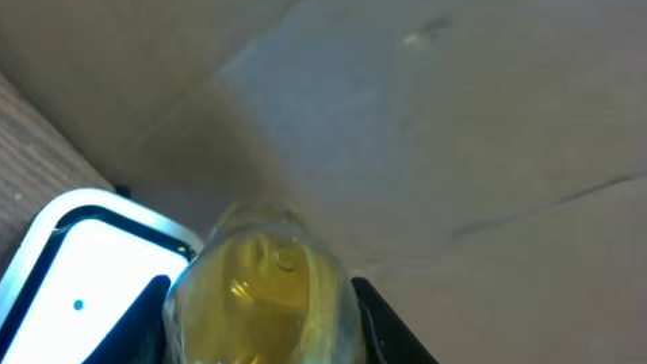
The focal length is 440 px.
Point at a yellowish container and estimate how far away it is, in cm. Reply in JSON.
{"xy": [259, 306], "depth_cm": 7.3}
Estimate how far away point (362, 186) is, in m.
0.232
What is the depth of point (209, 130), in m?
0.255
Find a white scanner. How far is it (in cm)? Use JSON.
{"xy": [64, 306], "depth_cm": 17.9}
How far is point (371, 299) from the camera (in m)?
0.080
